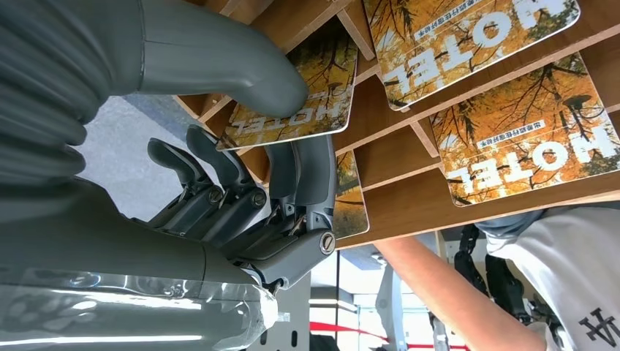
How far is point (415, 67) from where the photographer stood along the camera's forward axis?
0.388 ft

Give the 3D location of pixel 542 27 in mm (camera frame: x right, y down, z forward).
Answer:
(69, -45, 93)

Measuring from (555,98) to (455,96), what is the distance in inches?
1.44

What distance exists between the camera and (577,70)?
11.5 centimetres

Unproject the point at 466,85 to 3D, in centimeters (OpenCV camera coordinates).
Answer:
(6.0, -3.6, 12.0)

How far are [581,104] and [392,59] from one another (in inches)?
2.75

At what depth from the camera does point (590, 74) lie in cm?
11.6

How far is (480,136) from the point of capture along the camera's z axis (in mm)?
136

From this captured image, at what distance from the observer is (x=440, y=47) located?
0.369ft

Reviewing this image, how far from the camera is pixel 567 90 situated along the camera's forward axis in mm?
116

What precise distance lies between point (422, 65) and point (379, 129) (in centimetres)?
3.8

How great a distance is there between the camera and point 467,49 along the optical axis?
0.348 ft

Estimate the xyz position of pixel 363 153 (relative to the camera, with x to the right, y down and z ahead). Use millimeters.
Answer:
(32, -15, 186)

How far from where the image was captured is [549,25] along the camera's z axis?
91mm

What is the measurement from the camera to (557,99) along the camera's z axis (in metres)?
0.118

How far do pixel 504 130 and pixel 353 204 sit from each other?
79mm

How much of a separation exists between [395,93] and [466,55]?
0.027m
